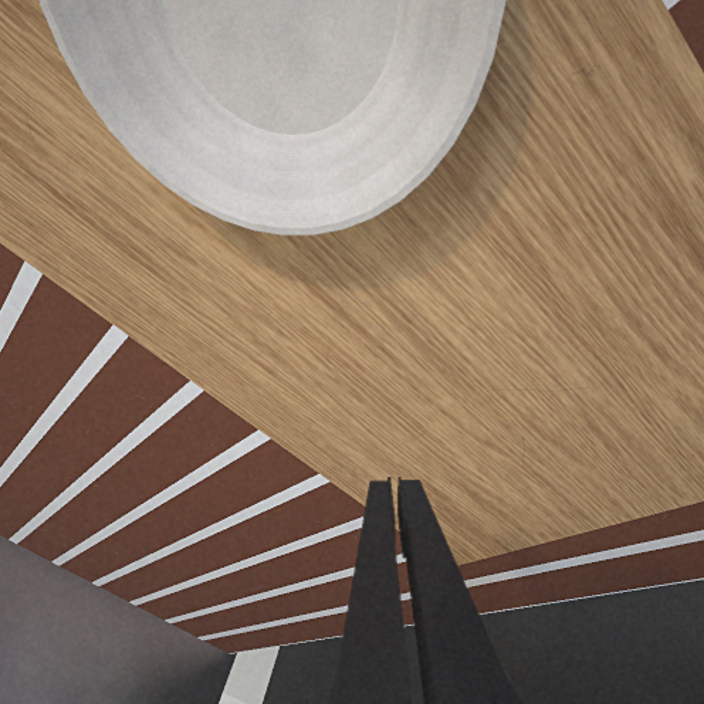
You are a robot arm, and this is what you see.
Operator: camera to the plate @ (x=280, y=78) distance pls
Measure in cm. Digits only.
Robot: 17.4
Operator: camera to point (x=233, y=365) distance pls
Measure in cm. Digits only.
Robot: 28.3
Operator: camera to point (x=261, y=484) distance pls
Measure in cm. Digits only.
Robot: 36.1
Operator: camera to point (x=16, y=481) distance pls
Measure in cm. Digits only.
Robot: 45.5
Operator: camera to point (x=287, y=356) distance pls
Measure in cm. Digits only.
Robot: 26.8
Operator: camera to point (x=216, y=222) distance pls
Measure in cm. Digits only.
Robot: 22.3
